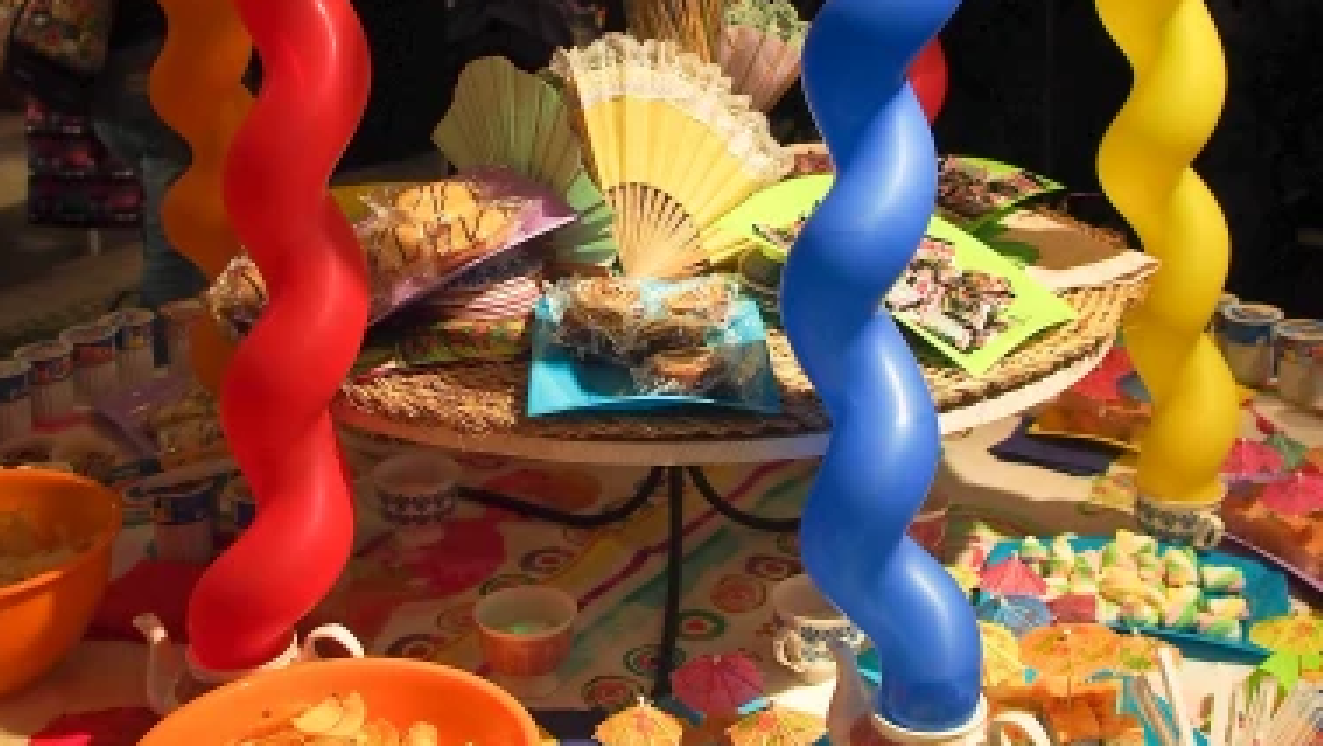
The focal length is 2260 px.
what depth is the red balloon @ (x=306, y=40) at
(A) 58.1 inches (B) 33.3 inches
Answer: A
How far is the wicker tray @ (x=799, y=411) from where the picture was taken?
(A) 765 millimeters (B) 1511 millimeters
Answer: B
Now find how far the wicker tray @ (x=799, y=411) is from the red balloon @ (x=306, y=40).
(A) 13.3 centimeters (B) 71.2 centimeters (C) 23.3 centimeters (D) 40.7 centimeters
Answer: D
